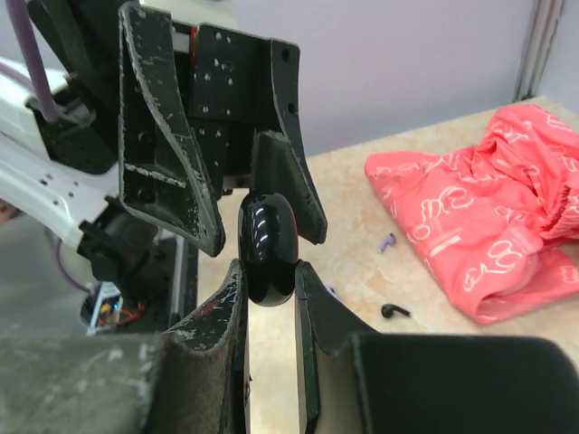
pixel column 379, row 269 range from camera (cm) = 47
point-to-point distance pixel column 564, row 188–pixel column 257, row 291 (cm) = 40
pixel column 476, row 192-pixel column 262, row 292 closer to camera = pixel column 262, row 292
pixel column 365, row 129 or pixel column 257, row 291 in front = pixel column 257, row 291
nearer item, pixel column 564, row 188 vs pixel column 557, row 126 = pixel column 564, row 188
